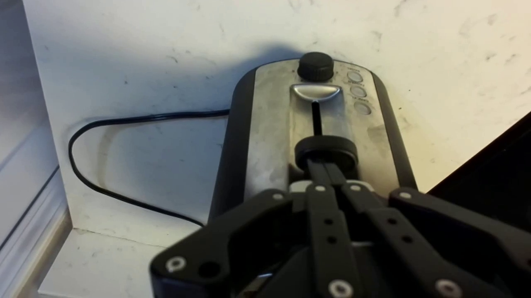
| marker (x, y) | No marker visible |
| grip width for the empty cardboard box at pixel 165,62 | Not in view |
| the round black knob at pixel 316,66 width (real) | 1.1 inches |
